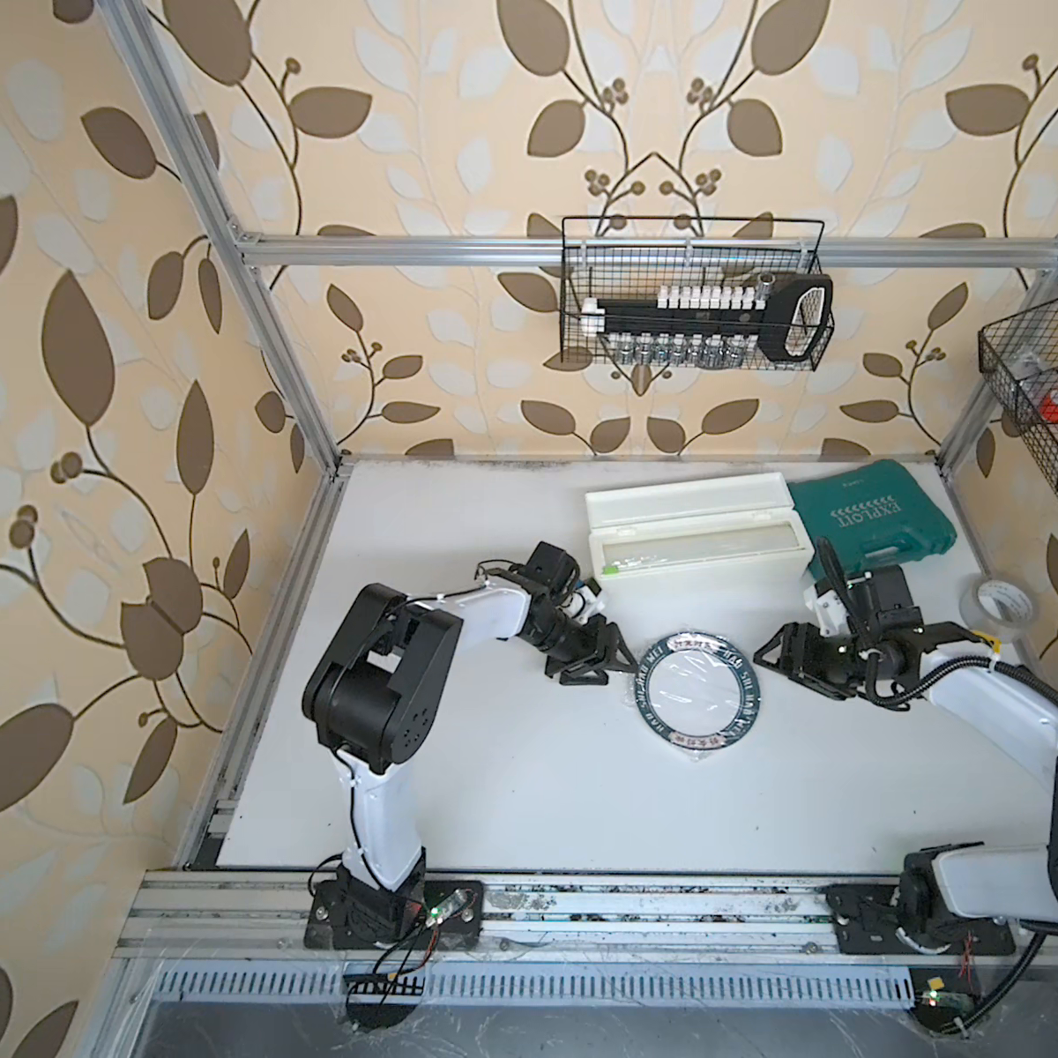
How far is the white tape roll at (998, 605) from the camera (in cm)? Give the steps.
Opposite edges: (960, 590), (1036, 620)
Actual span ~ 11.8 cm
Span in pixels = sqrt((1036 - 960)**2 + (620 - 590)**2) = 82 px
Focal length ~ 650 px
Depth = focal length * actual span / span in pixels = 650 * 11.8 / 82 = 93.5 cm
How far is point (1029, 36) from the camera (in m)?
0.758
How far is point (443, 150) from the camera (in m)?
0.850
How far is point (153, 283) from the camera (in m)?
0.795
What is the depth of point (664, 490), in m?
1.062
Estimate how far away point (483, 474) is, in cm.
121.5
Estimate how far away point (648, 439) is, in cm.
124.0
